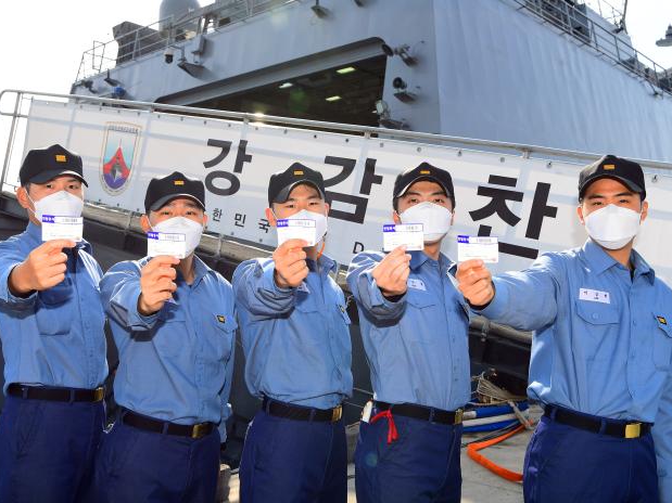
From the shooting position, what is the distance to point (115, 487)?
2.47 m

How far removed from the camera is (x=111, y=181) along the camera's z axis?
5973 millimetres

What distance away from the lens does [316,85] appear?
477 inches

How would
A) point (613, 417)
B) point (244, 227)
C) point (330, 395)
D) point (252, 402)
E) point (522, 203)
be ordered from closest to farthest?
point (613, 417), point (330, 395), point (522, 203), point (244, 227), point (252, 402)

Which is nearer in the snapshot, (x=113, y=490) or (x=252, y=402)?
(x=113, y=490)

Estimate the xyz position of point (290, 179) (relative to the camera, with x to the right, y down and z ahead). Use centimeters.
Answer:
(-21, -33, 270)

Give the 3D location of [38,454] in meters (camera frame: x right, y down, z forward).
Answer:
(-1.35, 0.92, 2.68)

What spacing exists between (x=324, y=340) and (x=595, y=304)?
119 centimetres

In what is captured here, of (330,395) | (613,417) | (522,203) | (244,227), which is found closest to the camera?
(613,417)

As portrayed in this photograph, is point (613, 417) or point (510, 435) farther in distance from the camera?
point (510, 435)

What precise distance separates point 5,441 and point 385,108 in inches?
252

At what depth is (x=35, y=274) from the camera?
200 centimetres

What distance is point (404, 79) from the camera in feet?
26.4

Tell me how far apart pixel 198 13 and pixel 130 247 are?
28.4ft

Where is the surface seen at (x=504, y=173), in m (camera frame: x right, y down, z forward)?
(1.27, -0.59, 4.49)

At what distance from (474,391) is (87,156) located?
4554mm

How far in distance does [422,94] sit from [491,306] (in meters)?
6.27

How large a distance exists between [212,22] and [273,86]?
8.75ft

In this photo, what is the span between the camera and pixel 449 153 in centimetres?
465

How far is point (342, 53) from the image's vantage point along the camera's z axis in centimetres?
969

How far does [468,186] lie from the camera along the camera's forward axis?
4.59m

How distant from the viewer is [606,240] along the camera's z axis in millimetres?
2441

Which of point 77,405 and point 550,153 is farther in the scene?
point 550,153
